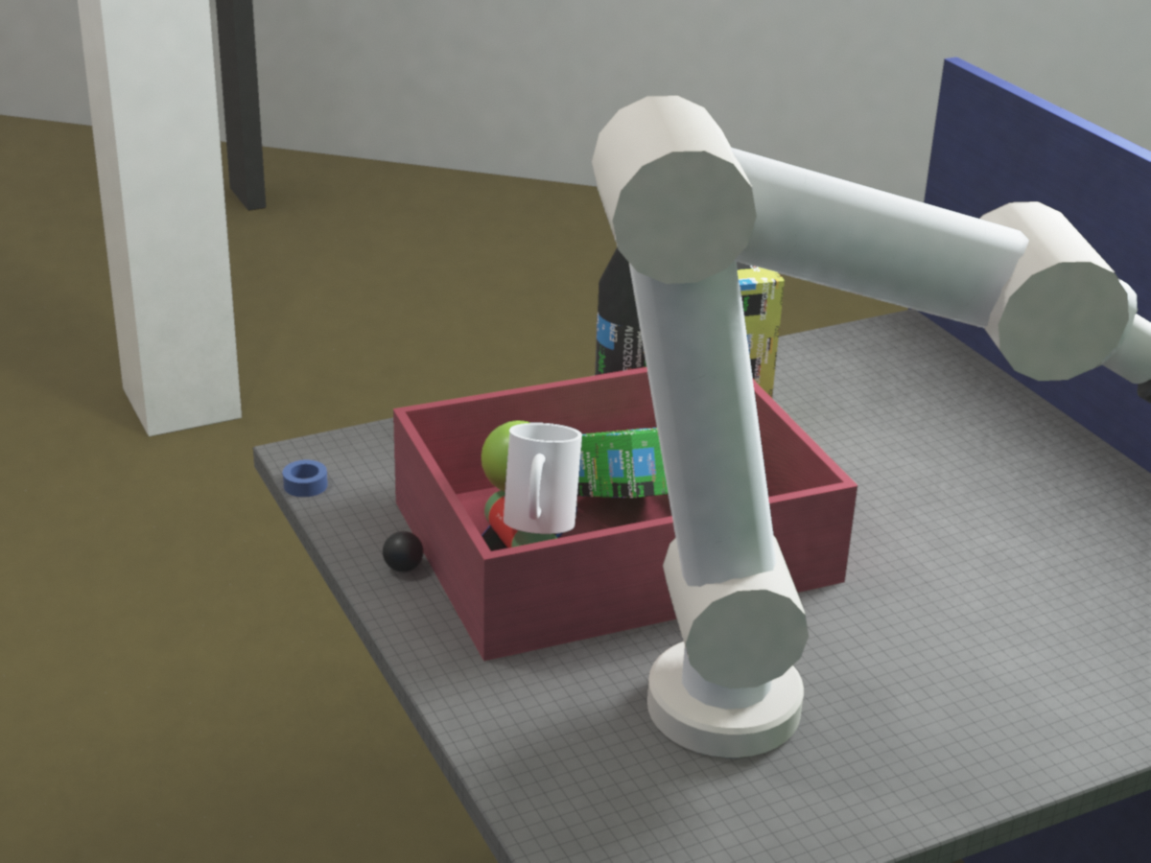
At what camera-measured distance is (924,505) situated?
1.94 m

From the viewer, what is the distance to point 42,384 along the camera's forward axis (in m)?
3.68

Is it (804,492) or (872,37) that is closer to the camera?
(804,492)

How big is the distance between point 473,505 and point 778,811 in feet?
1.82

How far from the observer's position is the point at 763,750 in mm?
1560

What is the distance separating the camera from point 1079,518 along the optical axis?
192.5cm

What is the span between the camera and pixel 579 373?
12.468 feet

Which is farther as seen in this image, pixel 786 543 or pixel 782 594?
pixel 786 543

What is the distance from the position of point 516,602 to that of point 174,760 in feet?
4.00

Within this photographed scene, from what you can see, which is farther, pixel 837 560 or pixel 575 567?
pixel 837 560

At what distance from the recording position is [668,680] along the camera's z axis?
5.246ft

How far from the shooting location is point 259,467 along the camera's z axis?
1995 mm

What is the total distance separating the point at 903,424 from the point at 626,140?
882mm

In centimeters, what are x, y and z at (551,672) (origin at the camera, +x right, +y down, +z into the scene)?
(-2.4, 23.3, 165.9)

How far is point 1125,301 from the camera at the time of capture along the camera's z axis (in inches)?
54.61

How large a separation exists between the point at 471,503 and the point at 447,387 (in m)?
1.83

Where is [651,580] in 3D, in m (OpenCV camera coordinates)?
(0.075, 0.148, 1.702)
